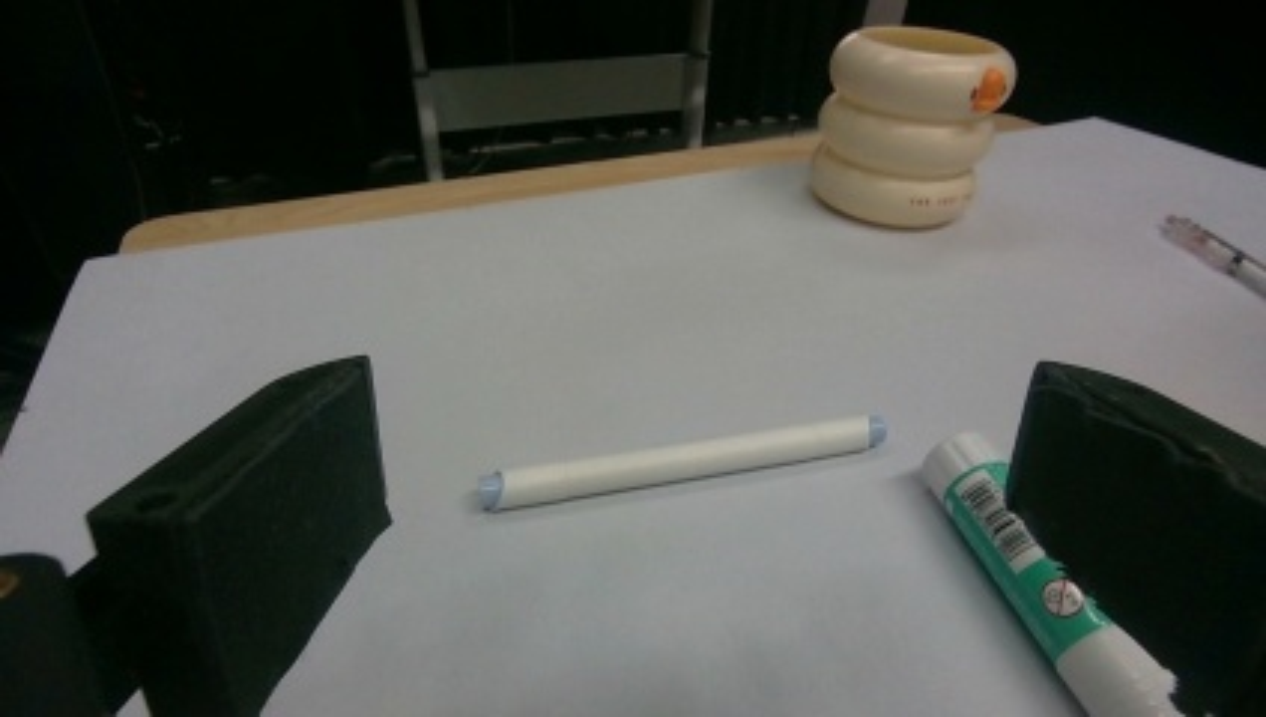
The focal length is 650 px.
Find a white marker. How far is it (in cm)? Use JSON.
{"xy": [679, 461], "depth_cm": 22.8}
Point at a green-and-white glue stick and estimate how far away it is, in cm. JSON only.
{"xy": [1028, 569], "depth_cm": 18.2}
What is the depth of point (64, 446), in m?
0.23
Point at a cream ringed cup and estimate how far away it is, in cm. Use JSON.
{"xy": [912, 126], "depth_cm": 36.3}
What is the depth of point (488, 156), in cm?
203.8
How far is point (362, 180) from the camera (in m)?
1.72
